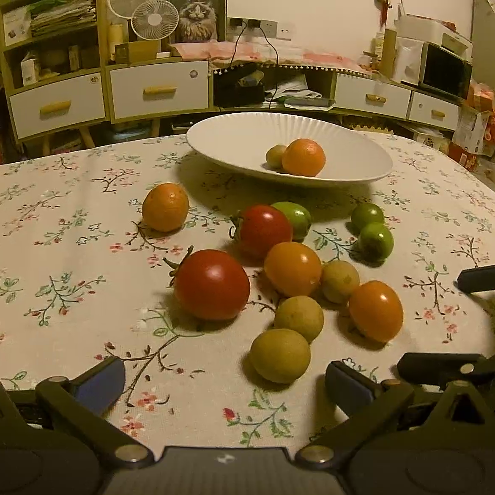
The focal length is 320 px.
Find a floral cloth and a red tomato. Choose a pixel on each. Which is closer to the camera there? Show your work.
Floral cloth: at (43, 275), depth ≈ 19.8 cm
Red tomato: at (212, 287), depth ≈ 15.7 cm
Compare the depths: 15.7 < 19.8
Answer: red tomato
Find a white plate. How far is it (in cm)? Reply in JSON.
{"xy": [238, 140], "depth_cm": 32.8}
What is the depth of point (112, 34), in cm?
85.9
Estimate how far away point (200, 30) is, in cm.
100.9
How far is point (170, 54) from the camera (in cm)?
95.9
